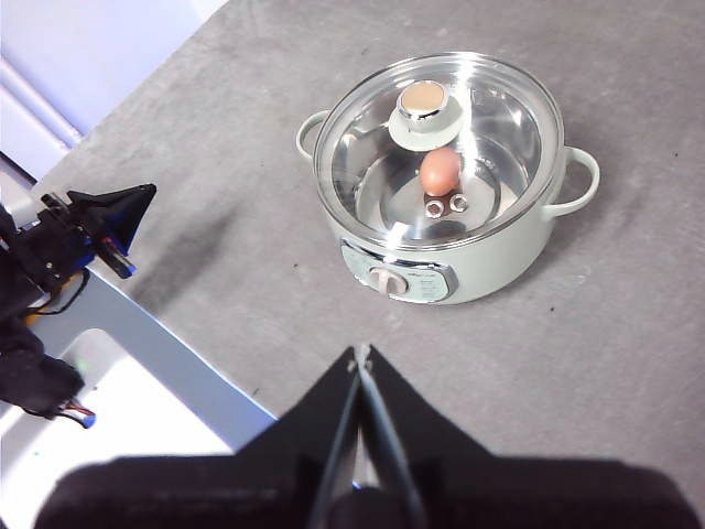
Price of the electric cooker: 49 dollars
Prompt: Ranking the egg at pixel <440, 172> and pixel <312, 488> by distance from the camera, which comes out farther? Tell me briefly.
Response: The more distant is the egg at pixel <440, 172>.

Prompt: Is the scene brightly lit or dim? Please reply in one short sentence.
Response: The scene is brightly lit, with shiny reflections on the glass and metal.

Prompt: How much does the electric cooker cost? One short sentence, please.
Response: The electric cooker costs 49 dollars.

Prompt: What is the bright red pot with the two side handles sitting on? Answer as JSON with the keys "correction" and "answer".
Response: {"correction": "The pot is a pale greenish white, not bright red.", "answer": "It is sitting on a grey surface."}

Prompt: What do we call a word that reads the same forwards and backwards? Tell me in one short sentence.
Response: A word that reads the same in both directions is called a palindrome.

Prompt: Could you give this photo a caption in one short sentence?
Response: A robot gripper reaches toward a pale electric pot on a grey surface.

